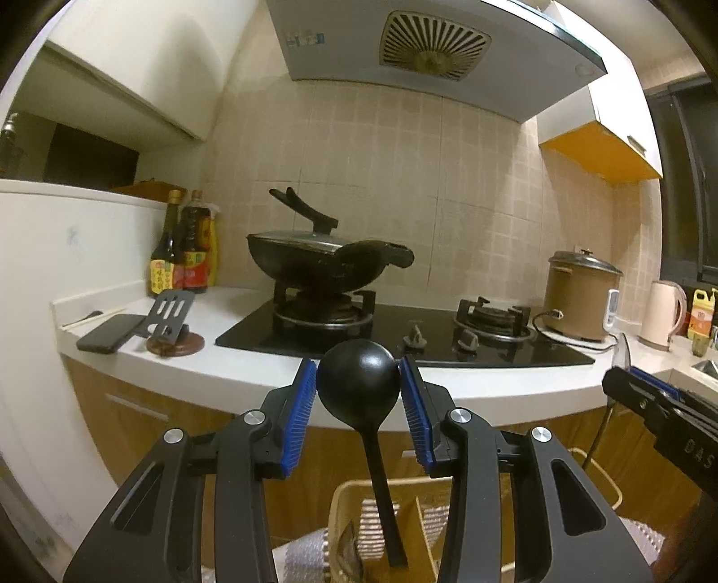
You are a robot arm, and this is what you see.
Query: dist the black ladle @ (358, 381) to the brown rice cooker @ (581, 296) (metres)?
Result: 0.802 m.
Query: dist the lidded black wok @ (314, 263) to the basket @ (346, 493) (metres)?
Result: 0.387 m.
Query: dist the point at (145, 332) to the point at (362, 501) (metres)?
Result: 0.343 m.
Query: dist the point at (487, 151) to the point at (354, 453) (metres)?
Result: 1.006 m.
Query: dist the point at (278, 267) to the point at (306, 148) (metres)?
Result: 0.525 m.
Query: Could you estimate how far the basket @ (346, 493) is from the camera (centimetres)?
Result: 12.8 cm.
